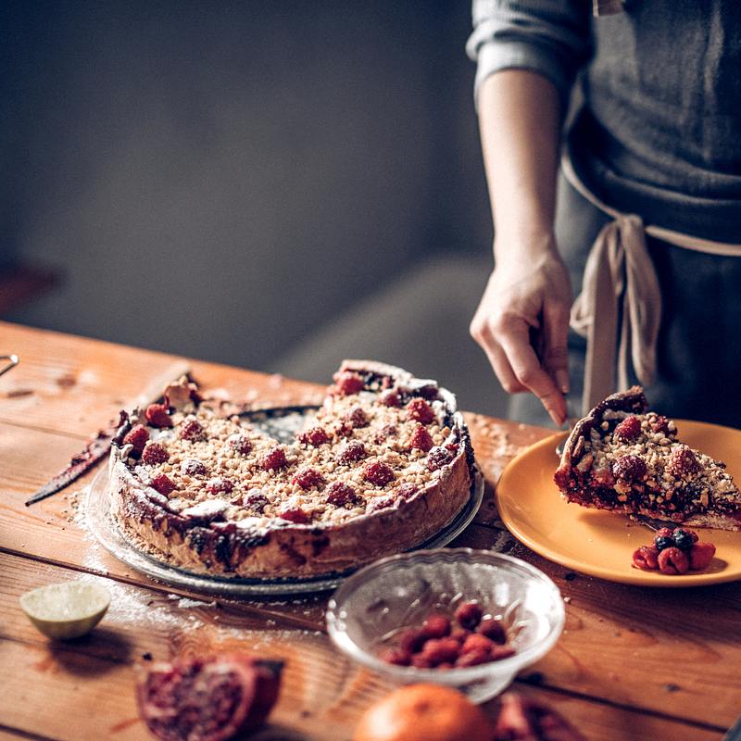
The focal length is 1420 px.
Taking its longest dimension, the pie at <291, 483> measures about 258 mm.
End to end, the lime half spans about 54 mm.
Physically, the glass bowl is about 151 mm in length.
